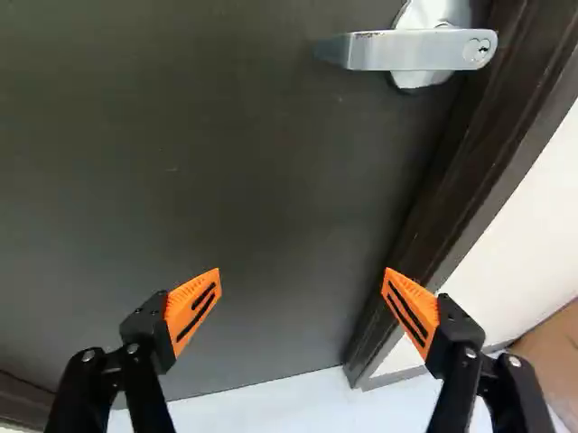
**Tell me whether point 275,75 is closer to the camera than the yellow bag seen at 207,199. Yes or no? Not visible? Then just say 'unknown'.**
unknown

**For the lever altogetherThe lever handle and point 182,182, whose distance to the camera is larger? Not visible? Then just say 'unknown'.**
My answer is point 182,182.

